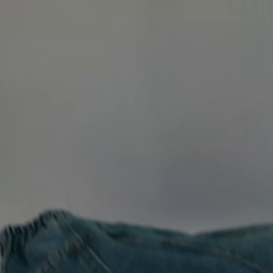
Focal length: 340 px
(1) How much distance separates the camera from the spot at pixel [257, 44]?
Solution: roughly 32.8 cm
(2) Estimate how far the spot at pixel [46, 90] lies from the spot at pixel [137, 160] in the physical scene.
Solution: roughly 14.2 cm
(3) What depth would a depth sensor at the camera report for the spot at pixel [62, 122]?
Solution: roughly 44.1 cm
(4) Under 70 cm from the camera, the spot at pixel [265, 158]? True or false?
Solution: true
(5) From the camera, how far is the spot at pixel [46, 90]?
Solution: roughly 43.2 cm
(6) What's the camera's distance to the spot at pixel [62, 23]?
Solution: roughly 39.8 cm
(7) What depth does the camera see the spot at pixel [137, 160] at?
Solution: roughly 41.9 cm
